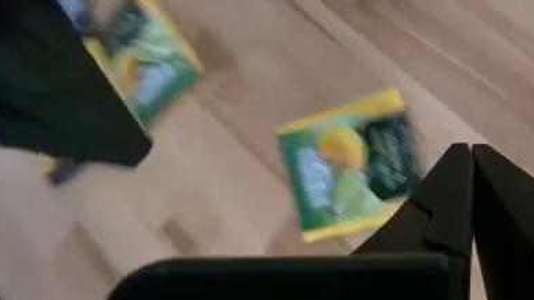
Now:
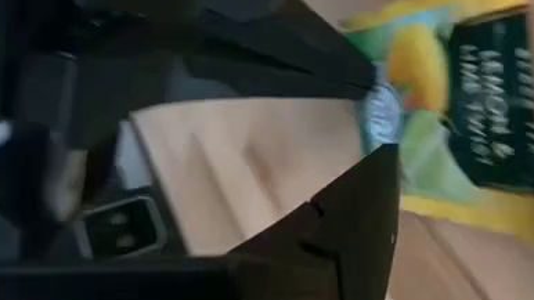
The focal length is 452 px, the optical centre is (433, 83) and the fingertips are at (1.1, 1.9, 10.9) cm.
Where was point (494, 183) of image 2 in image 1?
[394, 197]
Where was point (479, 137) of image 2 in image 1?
[386, 175]
